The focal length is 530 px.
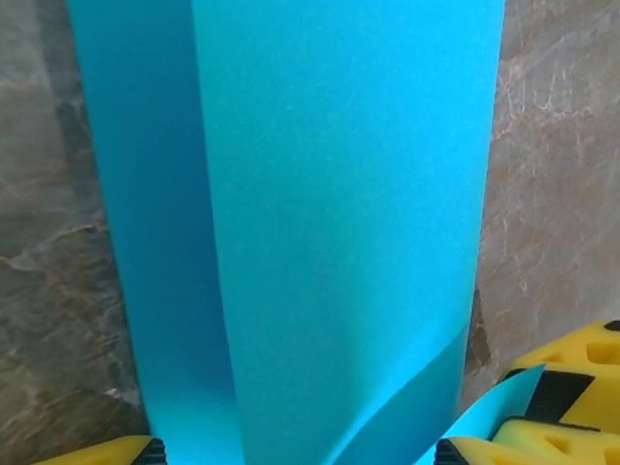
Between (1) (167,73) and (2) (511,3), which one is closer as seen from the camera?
(1) (167,73)

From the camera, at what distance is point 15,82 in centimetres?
6.7

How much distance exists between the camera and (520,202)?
159mm

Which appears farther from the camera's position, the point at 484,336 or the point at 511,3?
the point at 484,336

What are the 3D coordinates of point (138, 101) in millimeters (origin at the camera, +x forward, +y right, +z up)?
(76, -24, 19)

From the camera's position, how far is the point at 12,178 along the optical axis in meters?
0.069

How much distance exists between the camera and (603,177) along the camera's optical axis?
194 mm

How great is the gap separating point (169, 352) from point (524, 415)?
0.351 ft

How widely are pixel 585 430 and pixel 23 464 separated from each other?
11.8 cm

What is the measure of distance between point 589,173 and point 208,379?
0.505 feet

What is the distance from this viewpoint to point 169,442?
9.4 cm

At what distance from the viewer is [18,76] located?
67mm

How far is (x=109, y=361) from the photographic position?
0.084 meters

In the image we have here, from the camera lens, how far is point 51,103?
0.070 m

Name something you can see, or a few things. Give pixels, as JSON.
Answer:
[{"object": "layered paper", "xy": [326, 209]}]

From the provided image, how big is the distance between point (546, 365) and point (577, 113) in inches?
3.10

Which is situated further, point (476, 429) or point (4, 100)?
point (476, 429)

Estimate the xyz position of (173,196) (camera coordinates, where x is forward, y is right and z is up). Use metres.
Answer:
(0.081, -0.021, 0.006)
